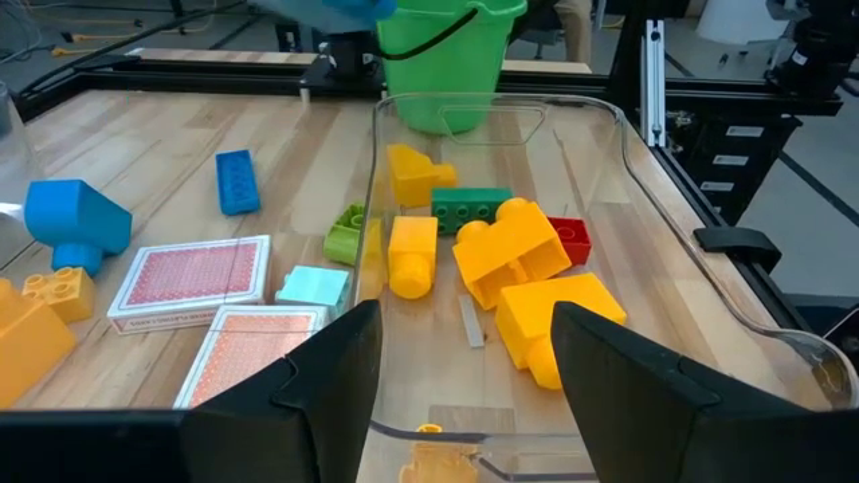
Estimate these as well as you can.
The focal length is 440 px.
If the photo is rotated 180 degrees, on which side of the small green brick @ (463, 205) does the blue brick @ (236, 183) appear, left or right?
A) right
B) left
A
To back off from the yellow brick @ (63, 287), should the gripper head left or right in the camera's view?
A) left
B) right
B
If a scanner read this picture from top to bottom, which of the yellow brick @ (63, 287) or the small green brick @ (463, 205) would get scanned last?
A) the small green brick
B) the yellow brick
B
